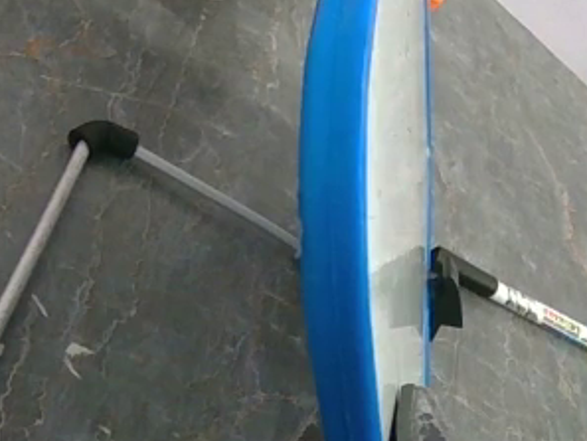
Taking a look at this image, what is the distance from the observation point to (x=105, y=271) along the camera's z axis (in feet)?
0.94

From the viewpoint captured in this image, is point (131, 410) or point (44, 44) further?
point (44, 44)

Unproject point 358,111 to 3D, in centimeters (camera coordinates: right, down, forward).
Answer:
(0.6, -1.0, 7.9)

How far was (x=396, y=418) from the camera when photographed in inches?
4.69

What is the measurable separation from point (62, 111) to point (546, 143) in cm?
39.8

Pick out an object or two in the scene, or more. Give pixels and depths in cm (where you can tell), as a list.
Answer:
- black-capped marker [532,315]: 43.4 cm
- whiteboard [364,115]

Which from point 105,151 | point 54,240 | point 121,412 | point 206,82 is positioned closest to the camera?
point 121,412

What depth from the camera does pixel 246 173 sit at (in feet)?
1.20

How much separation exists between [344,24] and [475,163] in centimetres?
44.5

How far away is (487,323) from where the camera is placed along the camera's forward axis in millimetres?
409

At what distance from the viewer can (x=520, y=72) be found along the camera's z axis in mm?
674

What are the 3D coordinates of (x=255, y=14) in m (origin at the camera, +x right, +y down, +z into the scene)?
(-0.018, -0.105, 0.458)

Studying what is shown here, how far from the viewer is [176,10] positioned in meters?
0.41

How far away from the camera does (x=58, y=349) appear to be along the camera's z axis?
25.5cm

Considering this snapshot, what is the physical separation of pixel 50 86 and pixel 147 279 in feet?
0.28

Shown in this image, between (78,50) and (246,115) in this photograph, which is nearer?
(78,50)

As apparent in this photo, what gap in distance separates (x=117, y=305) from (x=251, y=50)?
19.2 centimetres

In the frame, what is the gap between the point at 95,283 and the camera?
0.917 feet
